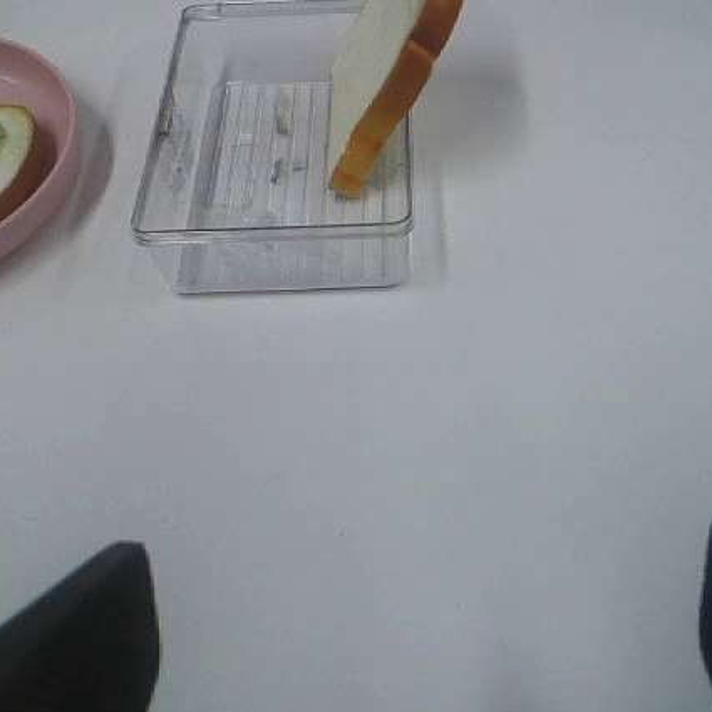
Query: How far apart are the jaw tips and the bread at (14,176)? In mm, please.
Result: 415 mm from the fingertips.
